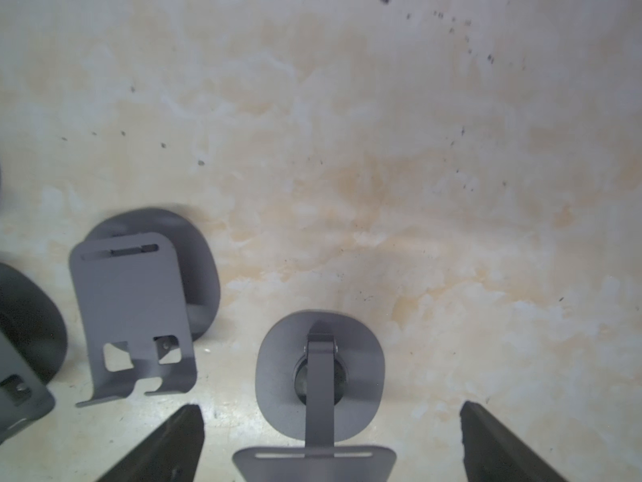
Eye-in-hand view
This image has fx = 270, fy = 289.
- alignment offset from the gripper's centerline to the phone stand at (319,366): Left: 0.9 cm, down: 3.2 cm
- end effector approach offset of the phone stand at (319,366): 4.7 cm
